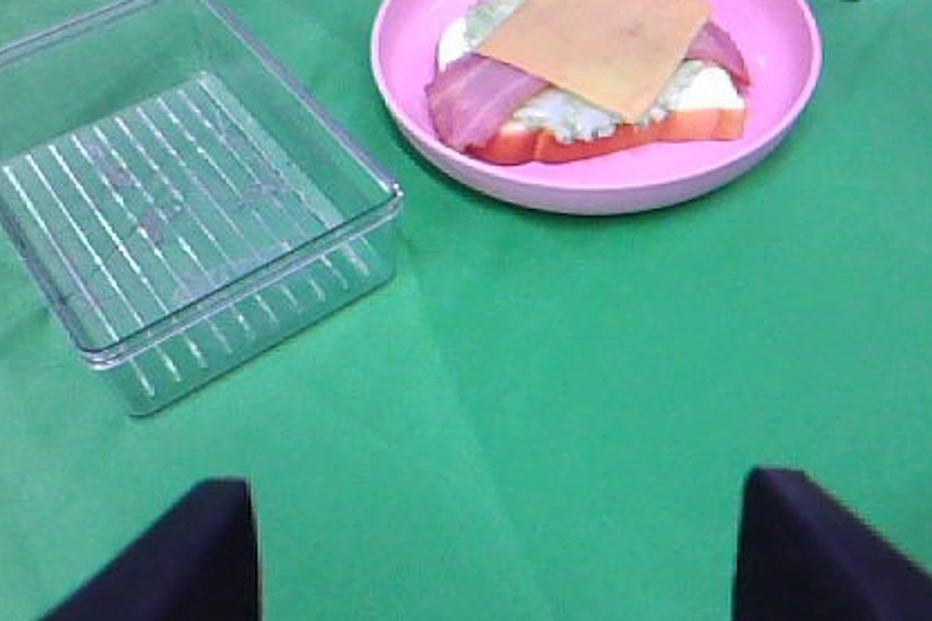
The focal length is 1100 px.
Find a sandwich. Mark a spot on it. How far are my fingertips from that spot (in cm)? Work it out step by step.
Where the fingertips would meet: at (489, 551), depth: about 12.1 cm
Sandwich: at (567, 68), depth: about 50.4 cm
Forward = object depth - fingertip depth = 50.4 - 12.1 = 38.3 cm
Right of the fingertips: about 3.5 cm
Down from the fingertips: about -12.0 cm
Distance = sqrt(forward^2 + right^2 + down^2) = sqrt(38.3^2 + 3.5^2 + (-12.0)^2) = 40.3 cm
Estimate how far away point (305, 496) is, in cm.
40.5
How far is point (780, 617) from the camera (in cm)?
10.5
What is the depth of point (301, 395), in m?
0.433
